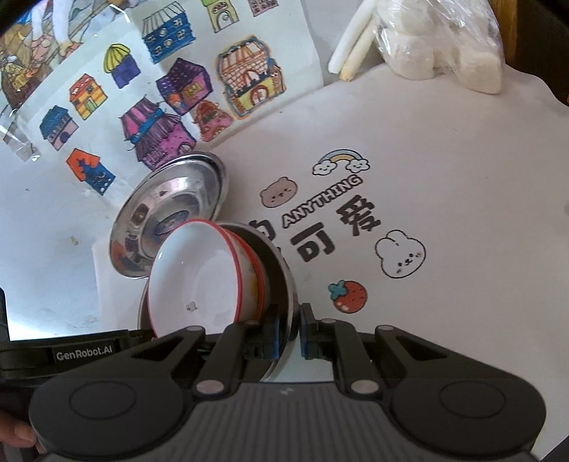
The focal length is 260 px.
- whats closer to the camera point (230, 341) or point (132, 121)
= point (230, 341)
- What's the distance to point (279, 245) from the camera position? (Unit: centimetres) Digits only.
= 24.3
- From this vantage point, how far off is point (341, 151)? (Unit: centimetres) Digits only.
= 27.1
- Is point (465, 198) less than 40 centimeters out from the lens? True or false?
= True
- Does point (131, 45) lie beyond 50 centimeters of the camera? True or false?
= False
